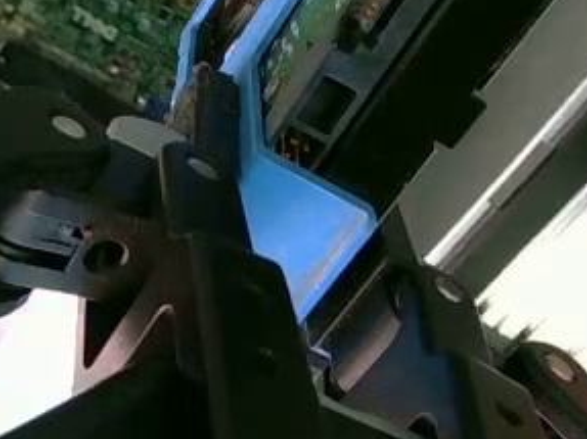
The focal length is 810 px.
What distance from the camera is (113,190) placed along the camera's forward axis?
110 mm

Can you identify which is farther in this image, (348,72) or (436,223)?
(436,223)

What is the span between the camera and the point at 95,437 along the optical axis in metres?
0.073

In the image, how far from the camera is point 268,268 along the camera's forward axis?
99 millimetres

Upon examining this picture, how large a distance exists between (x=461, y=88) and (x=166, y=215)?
0.191 feet

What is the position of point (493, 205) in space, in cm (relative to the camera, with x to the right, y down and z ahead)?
(7.7, -0.6, 32.2)

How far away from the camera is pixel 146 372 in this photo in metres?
0.084

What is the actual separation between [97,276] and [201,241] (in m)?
0.021

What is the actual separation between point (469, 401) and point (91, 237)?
52 millimetres

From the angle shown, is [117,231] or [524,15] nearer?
[117,231]

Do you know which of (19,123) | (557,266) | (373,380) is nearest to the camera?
(19,123)

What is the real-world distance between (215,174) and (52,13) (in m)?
0.345

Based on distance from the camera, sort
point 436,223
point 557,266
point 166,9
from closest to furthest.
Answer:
point 436,223, point 166,9, point 557,266

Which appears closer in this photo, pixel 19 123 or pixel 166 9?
pixel 19 123

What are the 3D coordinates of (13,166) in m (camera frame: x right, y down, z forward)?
(-0.034, -0.006, 0.095)

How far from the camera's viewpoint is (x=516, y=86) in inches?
14.87

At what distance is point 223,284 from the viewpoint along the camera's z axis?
91 mm

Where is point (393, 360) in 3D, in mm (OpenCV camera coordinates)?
(15, 21, 122)

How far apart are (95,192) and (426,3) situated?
6.1 cm

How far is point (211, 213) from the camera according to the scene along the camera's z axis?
0.355 ft

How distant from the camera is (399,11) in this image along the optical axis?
13.1 centimetres

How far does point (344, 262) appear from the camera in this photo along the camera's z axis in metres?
0.140

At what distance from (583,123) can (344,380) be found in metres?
0.207
